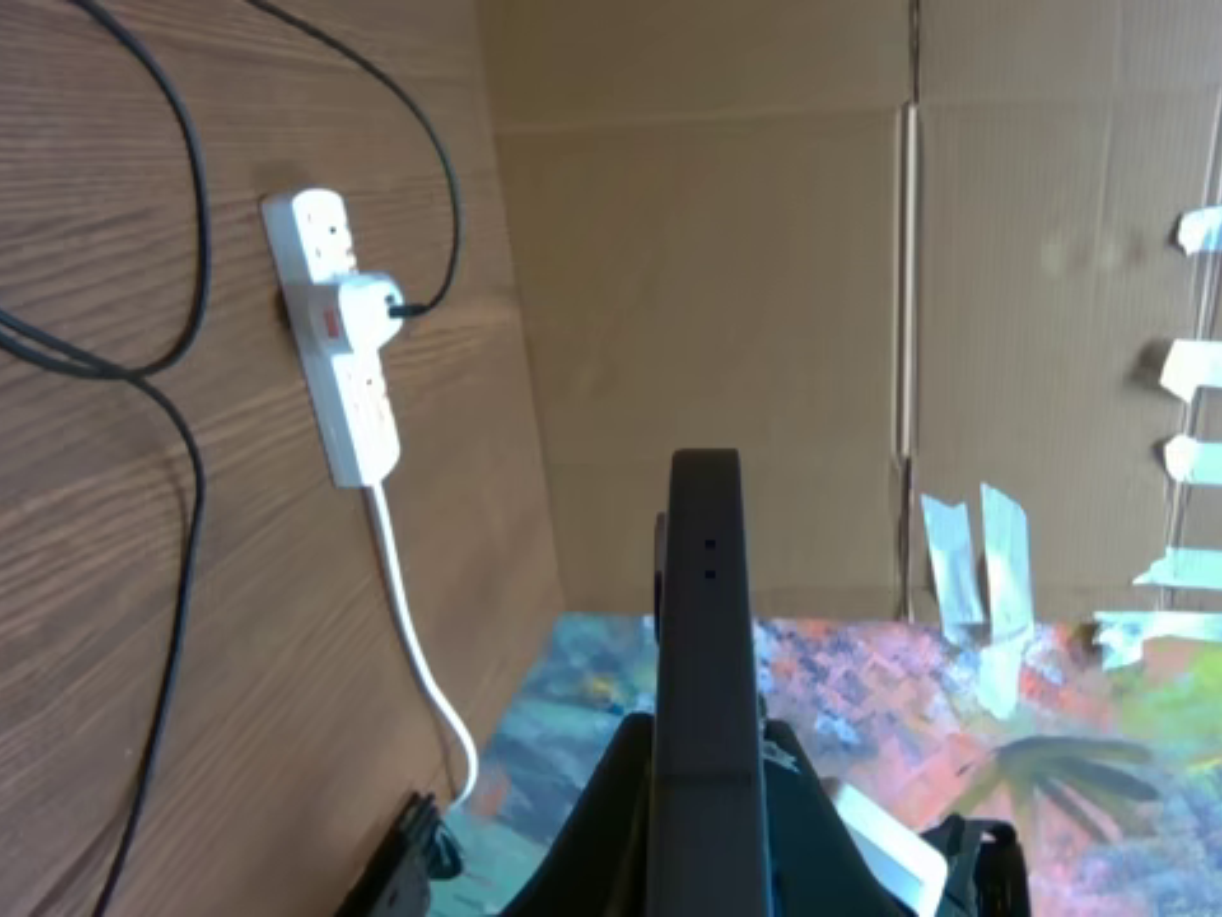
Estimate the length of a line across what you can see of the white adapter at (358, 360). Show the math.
Real size: about 20.6 cm
Endpoints: (313, 188), (388, 471)
Apparent size = sqrt((388 - 313)^2 + (471 - 188)^2) = 293 px
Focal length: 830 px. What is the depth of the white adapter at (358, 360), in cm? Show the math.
Depth = focal length * real size / apparent size = 830 * 20.6 / 293 = 58.4 cm
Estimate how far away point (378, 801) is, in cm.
65.1
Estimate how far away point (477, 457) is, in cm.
83.9
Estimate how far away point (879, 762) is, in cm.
114.0
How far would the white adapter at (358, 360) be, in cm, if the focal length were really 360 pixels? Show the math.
Depth = focal length * real size / apparent size = 360 * 20.6 / 293 = 25.3 cm
